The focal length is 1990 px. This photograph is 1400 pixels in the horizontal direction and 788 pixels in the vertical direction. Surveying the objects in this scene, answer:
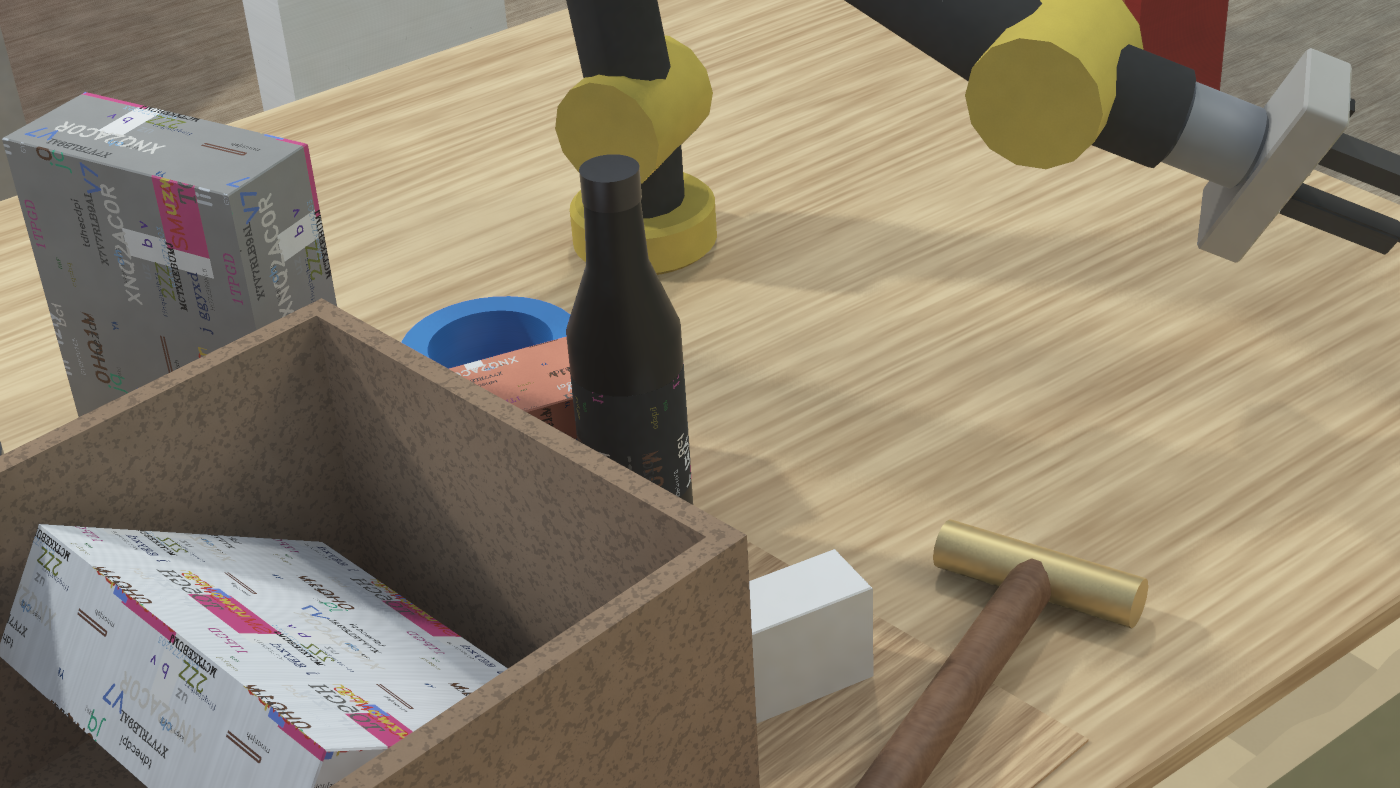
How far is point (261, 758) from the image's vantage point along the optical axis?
792mm

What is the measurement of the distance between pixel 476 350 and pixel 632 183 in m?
0.297

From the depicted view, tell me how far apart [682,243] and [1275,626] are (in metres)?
0.498

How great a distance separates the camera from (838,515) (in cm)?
112.4

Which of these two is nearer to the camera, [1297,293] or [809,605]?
[809,605]

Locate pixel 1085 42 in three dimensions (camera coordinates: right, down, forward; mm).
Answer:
(206, -188, 1065)

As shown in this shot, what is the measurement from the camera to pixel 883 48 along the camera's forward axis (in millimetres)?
1647

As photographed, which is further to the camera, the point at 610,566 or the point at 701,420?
the point at 701,420

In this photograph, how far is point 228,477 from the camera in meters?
1.000

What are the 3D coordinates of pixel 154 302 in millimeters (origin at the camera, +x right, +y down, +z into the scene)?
(-298, -50, 1088)

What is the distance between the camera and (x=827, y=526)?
3.663ft

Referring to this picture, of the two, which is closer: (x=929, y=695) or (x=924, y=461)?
(x=929, y=695)

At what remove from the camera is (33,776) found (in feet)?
3.205

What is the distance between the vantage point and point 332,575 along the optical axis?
0.985m

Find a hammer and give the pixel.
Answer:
(995, 636)

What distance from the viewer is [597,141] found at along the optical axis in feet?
4.313

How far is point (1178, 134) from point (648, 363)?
12.76 inches

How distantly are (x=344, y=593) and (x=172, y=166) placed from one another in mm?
251
